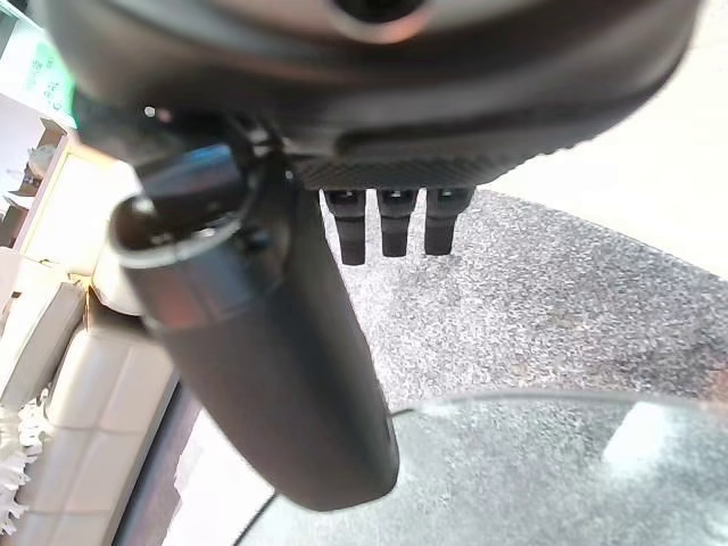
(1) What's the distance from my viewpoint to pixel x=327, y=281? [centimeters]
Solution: 7.1 cm
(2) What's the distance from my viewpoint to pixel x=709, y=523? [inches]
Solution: 8.9 in
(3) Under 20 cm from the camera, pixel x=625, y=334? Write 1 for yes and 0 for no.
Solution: 0
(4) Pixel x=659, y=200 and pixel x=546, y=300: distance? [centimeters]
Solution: 14.7 cm
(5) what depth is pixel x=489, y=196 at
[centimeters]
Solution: 49.2 cm
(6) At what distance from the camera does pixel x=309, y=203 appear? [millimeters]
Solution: 67 mm
